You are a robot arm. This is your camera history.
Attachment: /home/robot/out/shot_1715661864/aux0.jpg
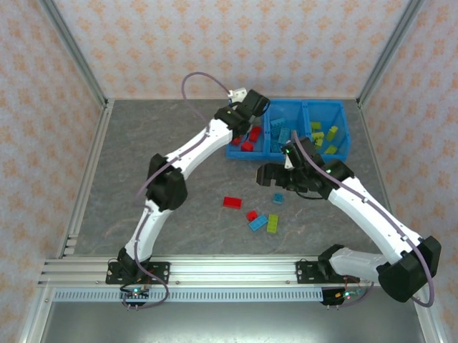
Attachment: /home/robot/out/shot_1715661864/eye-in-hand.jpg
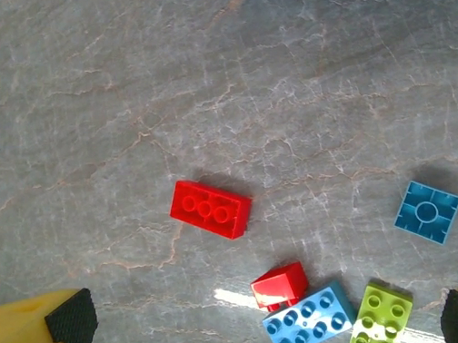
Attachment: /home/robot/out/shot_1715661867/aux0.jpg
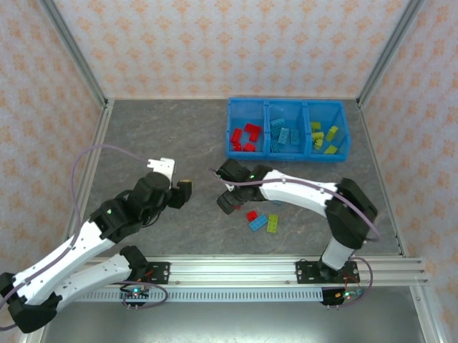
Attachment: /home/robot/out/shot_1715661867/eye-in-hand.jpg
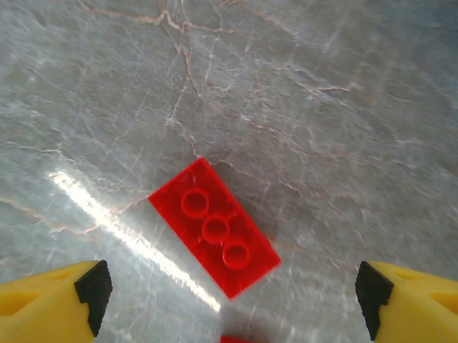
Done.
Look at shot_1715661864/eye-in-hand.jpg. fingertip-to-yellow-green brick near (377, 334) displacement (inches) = right 3.1, down 5.5 and forward 4.1
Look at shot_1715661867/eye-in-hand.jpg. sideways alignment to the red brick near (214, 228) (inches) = left 0.3
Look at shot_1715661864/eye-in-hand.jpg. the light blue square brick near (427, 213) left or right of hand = right
